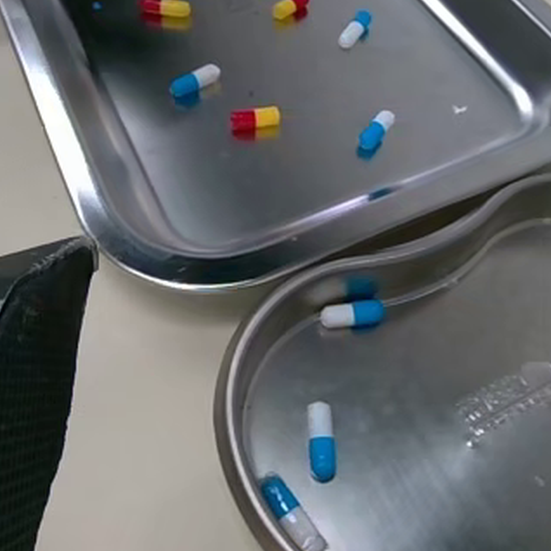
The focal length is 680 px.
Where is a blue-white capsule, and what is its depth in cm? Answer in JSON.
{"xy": [321, 425], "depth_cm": 19.7}
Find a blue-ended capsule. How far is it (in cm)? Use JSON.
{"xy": [356, 314], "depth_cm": 21.6}
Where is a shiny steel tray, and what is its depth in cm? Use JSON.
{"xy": [494, 89], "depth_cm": 28.3}
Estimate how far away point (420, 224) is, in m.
0.23
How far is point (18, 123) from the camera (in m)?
0.27
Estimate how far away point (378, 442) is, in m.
0.20
